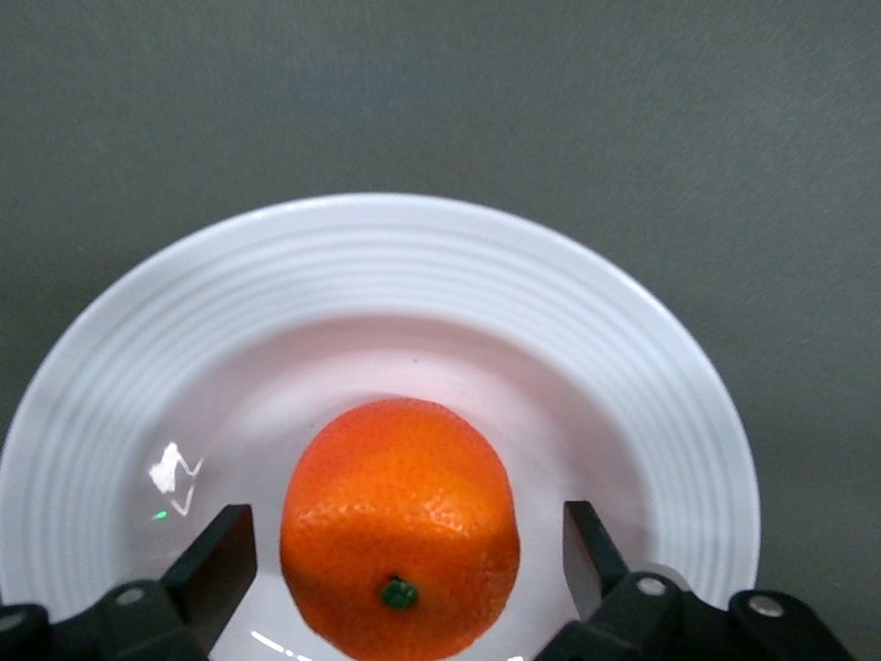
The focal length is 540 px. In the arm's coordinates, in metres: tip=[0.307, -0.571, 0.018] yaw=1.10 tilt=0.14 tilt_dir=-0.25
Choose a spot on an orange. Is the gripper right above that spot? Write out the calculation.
Orange: at (399, 523)
Going straight down, the gripper lands at: (411, 538)
Offset right in the picture ≈ -0.001 m
Offset up in the picture ≈ 0.025 m
Picture right, in the arm's axes = (cos(yaw), sin(yaw)) = (cos(1.10), sin(1.10)) = (0.454, 0.891)
Picture up, in the arm's axes = (-sin(yaw), cos(yaw)) = (-0.891, 0.454)
Move = offset right × picture right + offset up × picture up = -0.001 × (0.454, 0.891) + 0.025 × (-0.891, 0.454) = (-0.023, 0.010) m
New position = tip + move = (0.307, -0.571) + (-0.023, 0.010) = (0.284, -0.561) m
Length of the move = √((-0.023)² + 0.010²) = 0.025 m
Lined up (within 0.02 m)? 0.025 ≥ 0.02, so no
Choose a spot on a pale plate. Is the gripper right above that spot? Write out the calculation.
Pale plate: at (415, 260)
Going straight down, the gripper lands at: (411, 538)
Offset right in the picture ≈ 0.003 m
Offset up in the picture ≈ 0.085 m
Picture right, in the arm's axes = (cos(yaw), sin(yaw)) = (cos(1.10), sin(1.10)) = (0.454, 0.891)
Picture up, in the arm's axes = (-sin(yaw), cos(yaw)) = (-0.891, 0.454)
Move = offset right × picture right + offset up × picture up = 0.003 × (0.454, 0.891) + 0.085 × (-0.891, 0.454) = (-0.074, 0.041) m
New position = tip + move = (0.307, -0.571) + (-0.074, 0.041) = (0.233, -0.530) m
Length of the move = √((-0.074)² + 0.041²) = 0.085 m
Lined up (within 0.02 m)? 0.085 ≥ 0.02, so no
